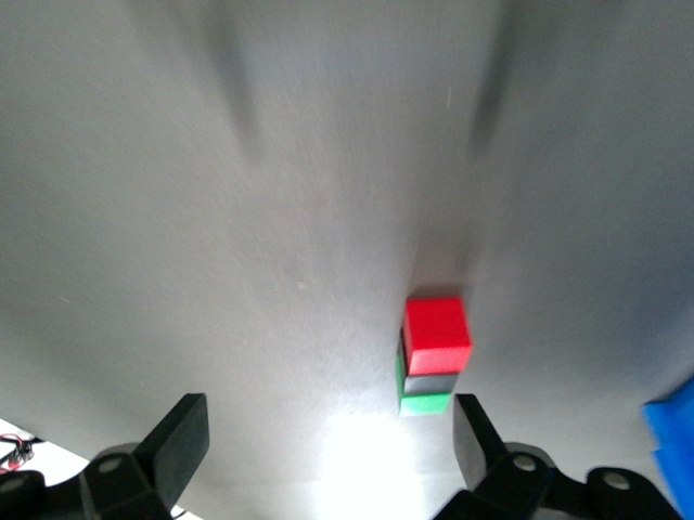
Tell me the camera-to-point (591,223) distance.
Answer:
Somewhere near 216mm.
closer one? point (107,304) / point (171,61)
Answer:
It's point (171,61).
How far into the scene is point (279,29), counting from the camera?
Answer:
Estimated at 139mm.
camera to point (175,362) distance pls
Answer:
The camera is 305mm from point (175,362).
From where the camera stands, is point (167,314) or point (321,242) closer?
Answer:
Should be point (321,242).
